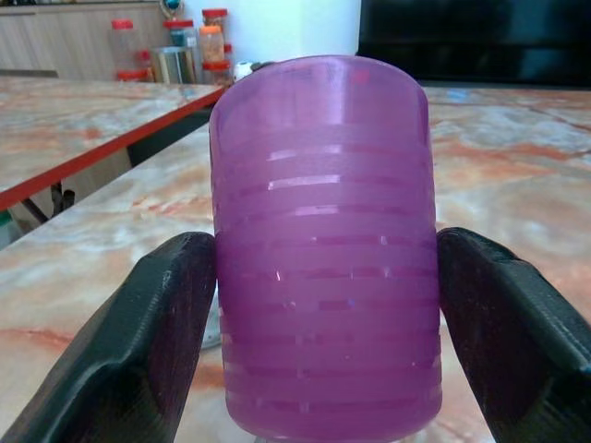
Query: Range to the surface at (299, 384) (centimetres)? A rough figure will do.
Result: 8 centimetres.
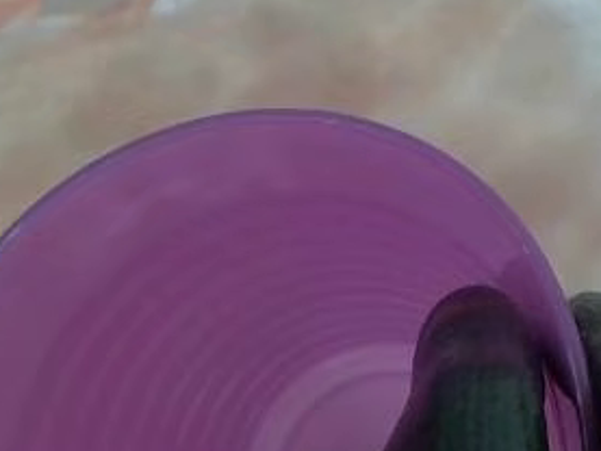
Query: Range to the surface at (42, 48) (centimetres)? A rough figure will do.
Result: 32 centimetres.
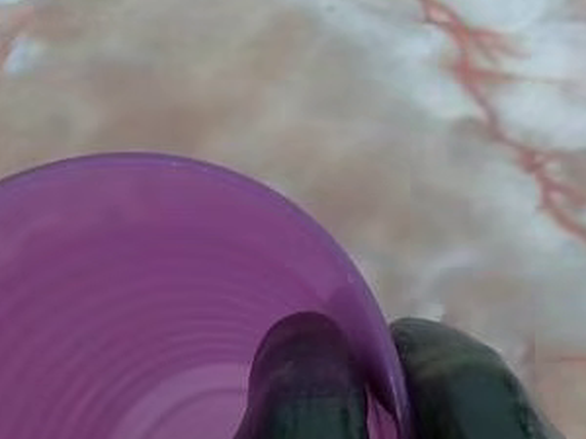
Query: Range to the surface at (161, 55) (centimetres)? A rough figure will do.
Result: 30 centimetres.
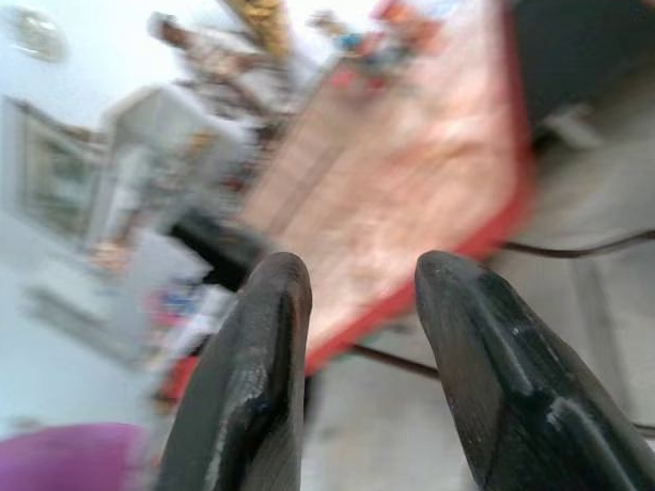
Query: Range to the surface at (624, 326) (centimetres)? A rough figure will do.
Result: 86 centimetres.
